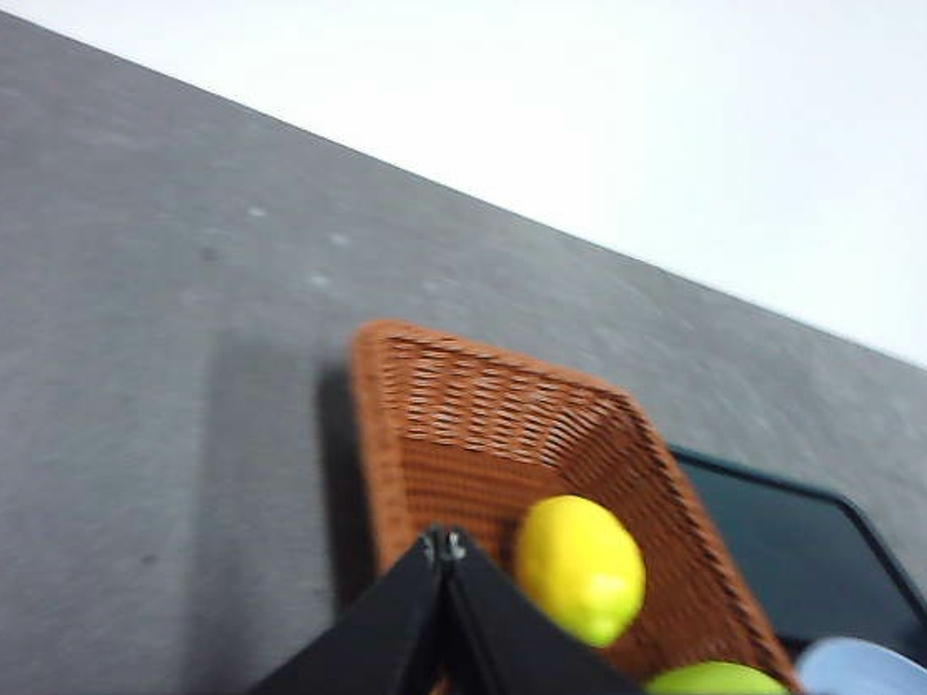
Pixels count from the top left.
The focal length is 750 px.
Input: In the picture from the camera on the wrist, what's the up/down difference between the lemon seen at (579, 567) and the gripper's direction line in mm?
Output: Roughly 113mm down.
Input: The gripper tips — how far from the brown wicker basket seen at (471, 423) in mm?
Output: It's 302mm.
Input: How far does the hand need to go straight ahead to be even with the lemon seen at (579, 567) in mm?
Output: Roughly 169mm.
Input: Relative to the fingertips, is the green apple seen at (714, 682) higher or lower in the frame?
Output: The green apple seen at (714, 682) is lower in the frame.
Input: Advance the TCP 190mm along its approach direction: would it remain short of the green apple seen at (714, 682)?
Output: No
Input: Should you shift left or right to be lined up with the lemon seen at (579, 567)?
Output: Right, no doubt.
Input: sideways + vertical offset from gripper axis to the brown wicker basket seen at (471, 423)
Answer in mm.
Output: Move 16mm right and 93mm down.
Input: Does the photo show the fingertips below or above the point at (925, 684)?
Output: In the photo, the fingertips are above the point at (925, 684).
